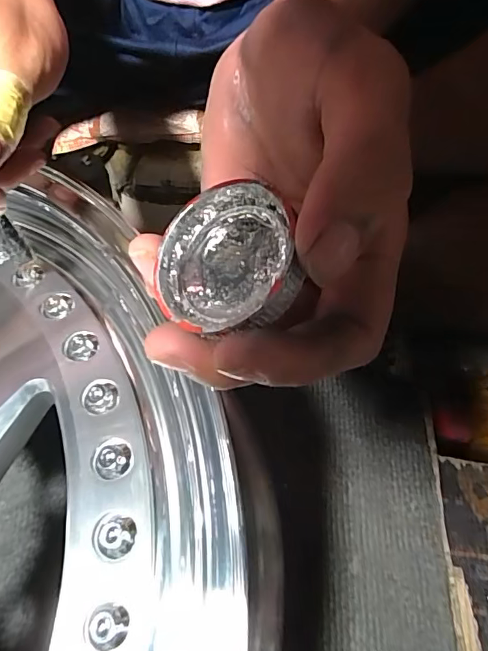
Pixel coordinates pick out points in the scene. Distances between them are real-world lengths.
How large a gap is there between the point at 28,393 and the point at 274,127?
0.530 feet

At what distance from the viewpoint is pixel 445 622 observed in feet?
1.092

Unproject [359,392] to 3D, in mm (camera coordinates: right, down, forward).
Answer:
(92, 48, 395)

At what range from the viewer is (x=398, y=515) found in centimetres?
36.2

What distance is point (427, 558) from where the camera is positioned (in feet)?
1.145

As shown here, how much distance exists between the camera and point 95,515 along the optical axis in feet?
0.644

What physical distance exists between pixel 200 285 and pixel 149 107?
34.9cm

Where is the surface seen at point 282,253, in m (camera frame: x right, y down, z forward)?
(0.010, -0.021, 0.125)

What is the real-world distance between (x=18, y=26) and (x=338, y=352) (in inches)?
7.62

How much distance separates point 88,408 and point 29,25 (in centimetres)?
17.4

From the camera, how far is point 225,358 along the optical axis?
0.116m

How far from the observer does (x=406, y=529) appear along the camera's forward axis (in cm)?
35.7

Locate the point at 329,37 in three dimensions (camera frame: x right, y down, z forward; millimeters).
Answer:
(23, -81, 120)

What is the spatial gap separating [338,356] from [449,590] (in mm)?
288

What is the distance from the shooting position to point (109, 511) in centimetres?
19.8

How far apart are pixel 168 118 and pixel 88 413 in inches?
12.42

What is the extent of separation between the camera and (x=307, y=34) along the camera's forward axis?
0.402 feet

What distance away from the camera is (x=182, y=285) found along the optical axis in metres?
0.138
